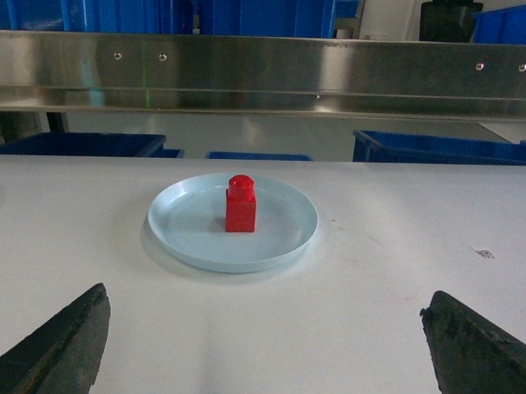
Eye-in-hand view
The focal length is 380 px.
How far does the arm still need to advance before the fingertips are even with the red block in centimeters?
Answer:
26.1 centimetres.
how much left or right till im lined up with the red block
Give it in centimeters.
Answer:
Left by 0.3 centimetres.
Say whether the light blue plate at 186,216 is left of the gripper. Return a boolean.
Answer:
True
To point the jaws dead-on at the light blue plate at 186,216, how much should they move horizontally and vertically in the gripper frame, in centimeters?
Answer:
Left by 6.5 centimetres, down by 14.9 centimetres.
